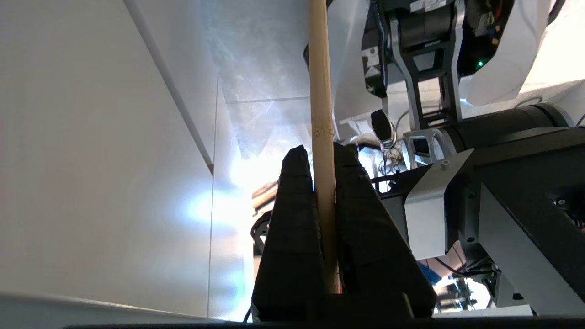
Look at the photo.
The depth at the spot at pixel (463,208) is 398 mm.
Relative to the camera, the spot at pixel (215,72) sits at a depth of 928 mm.
The spot at pixel (234,187) lies at roughly 1105 mm from the camera.
The range from the camera to the spot at pixel (128,236) is 328 mm.
The depth at the spot at pixel (502,43) is 696 mm.
The distance of the spot at pixel (128,236) from the spot at pixel (463,208) is about 418 mm.
The estimated depth of the spot at pixel (567,46) from the camera is 1031 mm.
The spot at pixel (234,187) and the spot at pixel (215,72) sit about 409 mm from each other.
